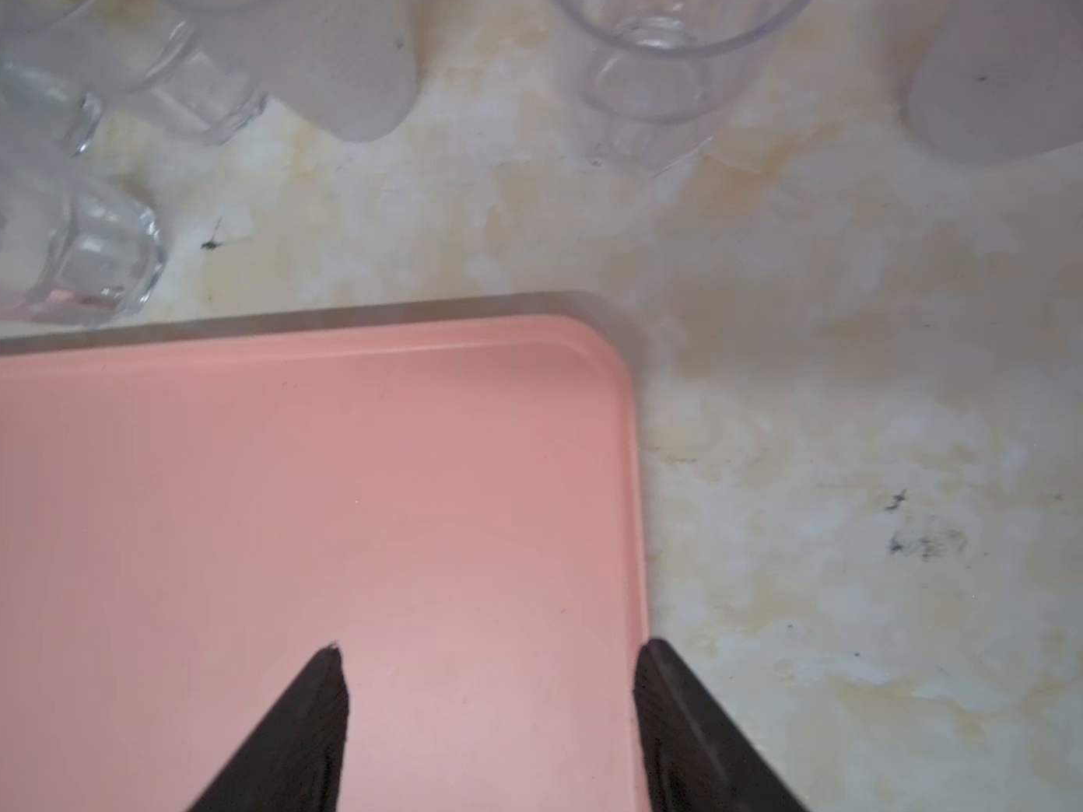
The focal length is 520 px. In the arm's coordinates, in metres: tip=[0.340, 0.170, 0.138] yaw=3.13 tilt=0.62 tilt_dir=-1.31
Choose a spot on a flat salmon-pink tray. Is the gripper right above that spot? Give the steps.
Flat salmon-pink tray: pixel (250, 496)
Where the gripper would land: (542, 542)
Offset right in the image: about -0.132 m
Offset up in the image: about 0.016 m
Image right, in the arm's axes = (cos(yaw), sin(yaw)) = (cos(3.13), sin(3.13)) = (-1.000, 0.012)
Image up, in the arm's axes = (-sin(yaw), cos(yaw)) = (-0.012, -1.000)
Move = offset right * image right + offset up * image up = -0.132 * (-1.000, 0.012) + 0.016 * (-0.012, -1.000) = (0.132, -0.018) m
Target = tip + move = (0.340, 0.170) + (0.132, -0.018) = (0.472, 0.152) m
Length of the move = sqrt(0.132^2 + (-0.018)^2) = 0.133 m
Lined up (within 0.02 m)? 0.133 >= 0.02, so no
